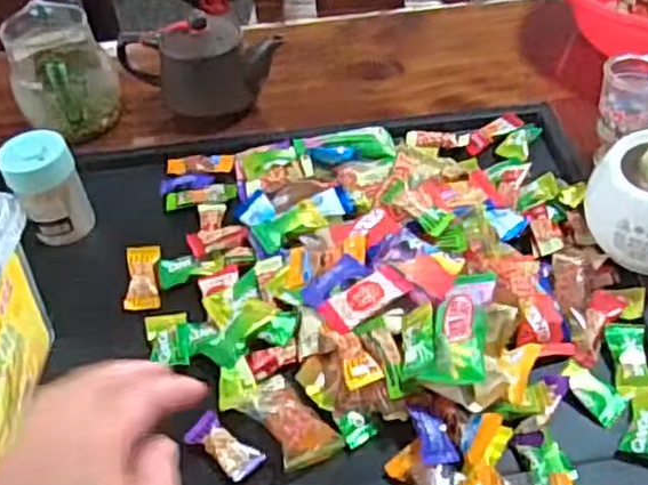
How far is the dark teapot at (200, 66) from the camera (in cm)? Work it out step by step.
Edges: (117, 43), (282, 43)
Real size ~ 14.8 cm
Size in pixels = 282 - 117 = 165 px
Focal length ~ 750 px
Depth = focal length * real size / size in pixels = 750 * 14.8 / 165 = 67.3 cm
